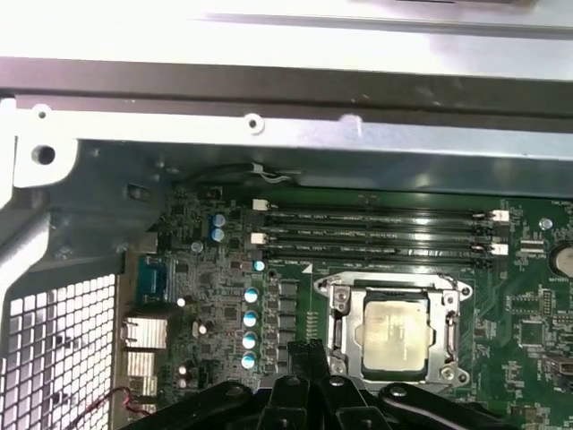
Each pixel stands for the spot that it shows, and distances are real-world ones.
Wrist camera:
Kindly provide the distance between the spot at pixel (45, 85) and the spot at pixel (183, 274). 16.3 centimeters.
Tell me the distance from the viewpoint to the spot at pixel (271, 111). 8.3 centimeters.
Let me check the distance from the spot at pixel (114, 363) to the spot at pixel (372, 346). 15.1 centimeters.
